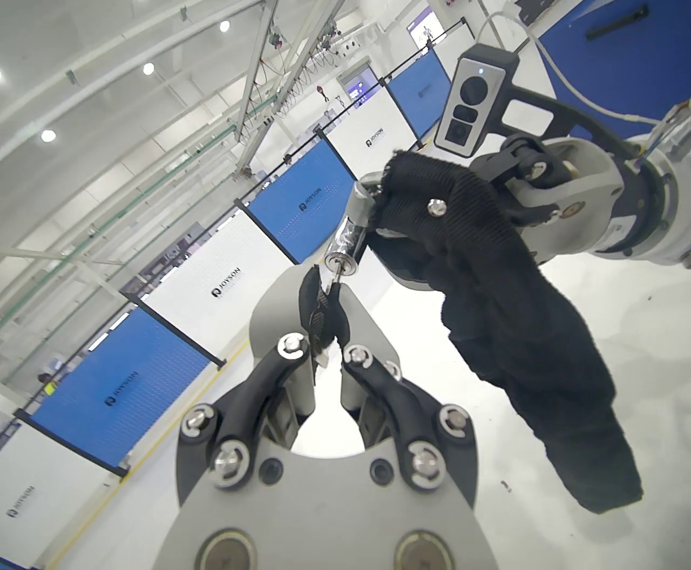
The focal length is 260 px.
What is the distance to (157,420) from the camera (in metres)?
2.646

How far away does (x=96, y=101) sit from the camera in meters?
3.173

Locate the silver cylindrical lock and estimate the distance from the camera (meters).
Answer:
[350,229], 0.131 meters

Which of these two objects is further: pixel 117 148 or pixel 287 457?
pixel 117 148

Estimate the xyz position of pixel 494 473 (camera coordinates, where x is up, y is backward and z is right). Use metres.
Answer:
(-0.192, -0.256, 0.172)

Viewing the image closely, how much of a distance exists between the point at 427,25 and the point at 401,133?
7.730 ft

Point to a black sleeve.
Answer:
(540, 351)

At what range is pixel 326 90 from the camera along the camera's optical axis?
17.353 feet

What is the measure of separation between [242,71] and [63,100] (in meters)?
2.953

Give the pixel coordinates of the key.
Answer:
[336,274]

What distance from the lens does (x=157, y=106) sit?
394.3cm

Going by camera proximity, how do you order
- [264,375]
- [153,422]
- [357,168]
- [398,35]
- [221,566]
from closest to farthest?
[221,566] → [264,375] → [153,422] → [357,168] → [398,35]

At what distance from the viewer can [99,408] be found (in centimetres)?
237.5

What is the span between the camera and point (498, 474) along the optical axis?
253 mm

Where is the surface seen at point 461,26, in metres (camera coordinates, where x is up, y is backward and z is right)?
(4.299, -3.867, 2.144)

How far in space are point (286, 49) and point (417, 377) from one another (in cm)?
630.3

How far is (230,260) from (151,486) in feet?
6.891

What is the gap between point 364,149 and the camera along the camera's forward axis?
11.564 feet

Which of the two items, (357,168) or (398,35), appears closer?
(357,168)

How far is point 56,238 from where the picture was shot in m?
3.858
